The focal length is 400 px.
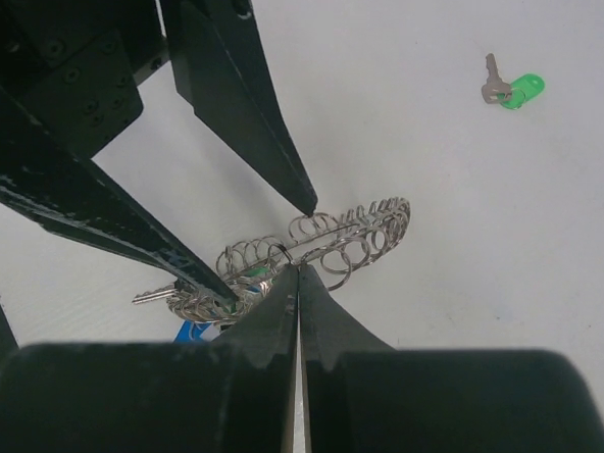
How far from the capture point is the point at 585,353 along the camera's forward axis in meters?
0.292

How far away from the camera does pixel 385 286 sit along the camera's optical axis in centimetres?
29.6

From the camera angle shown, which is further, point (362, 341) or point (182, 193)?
point (182, 193)

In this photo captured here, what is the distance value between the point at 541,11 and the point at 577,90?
8.9 centimetres

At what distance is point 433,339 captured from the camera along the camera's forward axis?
0.287 m

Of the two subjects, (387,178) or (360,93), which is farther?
(360,93)

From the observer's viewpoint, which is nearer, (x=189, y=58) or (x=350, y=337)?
(x=350, y=337)

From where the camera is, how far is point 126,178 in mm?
306

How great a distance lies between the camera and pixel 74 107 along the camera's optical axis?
13.0cm

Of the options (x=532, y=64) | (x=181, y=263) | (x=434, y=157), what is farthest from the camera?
(x=532, y=64)

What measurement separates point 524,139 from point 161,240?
33.1 centimetres

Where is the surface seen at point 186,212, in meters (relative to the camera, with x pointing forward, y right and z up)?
(0.301, -0.088, 0.010)

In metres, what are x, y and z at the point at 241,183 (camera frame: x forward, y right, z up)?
(0.311, -0.047, 0.034)

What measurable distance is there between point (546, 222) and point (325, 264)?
184 mm

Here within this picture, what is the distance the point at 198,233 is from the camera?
297 millimetres

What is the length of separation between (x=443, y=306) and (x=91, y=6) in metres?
0.274

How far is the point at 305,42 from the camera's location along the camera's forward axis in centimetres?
35.3

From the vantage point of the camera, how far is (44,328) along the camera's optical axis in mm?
272

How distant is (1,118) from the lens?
8.5 cm

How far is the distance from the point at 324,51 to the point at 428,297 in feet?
0.746

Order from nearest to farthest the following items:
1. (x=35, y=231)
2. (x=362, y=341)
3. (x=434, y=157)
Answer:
1. (x=362, y=341)
2. (x=35, y=231)
3. (x=434, y=157)

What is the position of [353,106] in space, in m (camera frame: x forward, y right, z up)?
(0.338, 0.044, 0.102)
